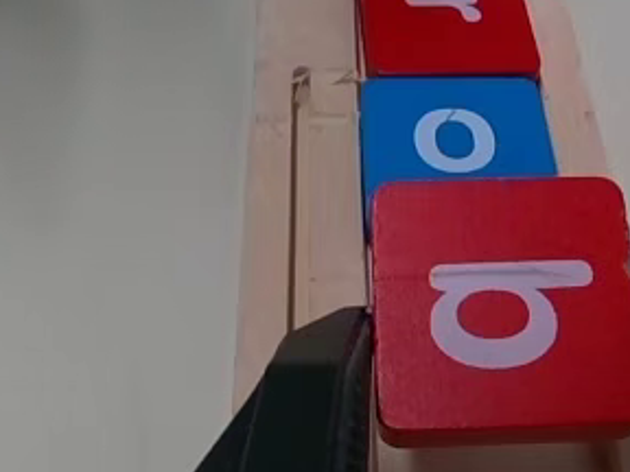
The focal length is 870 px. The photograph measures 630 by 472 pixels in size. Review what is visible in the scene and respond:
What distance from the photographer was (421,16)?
6.21 inches

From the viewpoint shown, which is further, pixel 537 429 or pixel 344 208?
pixel 344 208

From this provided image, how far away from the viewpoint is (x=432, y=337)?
9.6cm

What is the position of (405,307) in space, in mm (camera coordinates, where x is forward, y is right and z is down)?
(98, 11, 8)

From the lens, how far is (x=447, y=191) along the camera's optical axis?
10.6cm

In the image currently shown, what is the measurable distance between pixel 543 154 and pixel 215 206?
0.185ft

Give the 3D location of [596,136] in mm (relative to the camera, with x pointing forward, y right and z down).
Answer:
(149, 50, -18)

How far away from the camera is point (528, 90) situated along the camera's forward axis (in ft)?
0.482

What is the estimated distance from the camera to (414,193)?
106mm

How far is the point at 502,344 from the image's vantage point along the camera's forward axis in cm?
9.4

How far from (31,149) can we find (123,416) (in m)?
0.057

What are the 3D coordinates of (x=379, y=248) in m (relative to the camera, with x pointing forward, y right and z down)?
(0.103, 0.008, 0.002)

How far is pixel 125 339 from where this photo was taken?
0.446 ft

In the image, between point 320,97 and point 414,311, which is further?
point 320,97

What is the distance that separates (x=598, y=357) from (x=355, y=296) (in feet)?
0.143

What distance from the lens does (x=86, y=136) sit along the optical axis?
161 mm

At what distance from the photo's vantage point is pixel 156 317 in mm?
138

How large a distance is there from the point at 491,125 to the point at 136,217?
0.062 metres

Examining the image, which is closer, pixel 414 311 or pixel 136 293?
pixel 414 311

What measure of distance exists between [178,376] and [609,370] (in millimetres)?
66
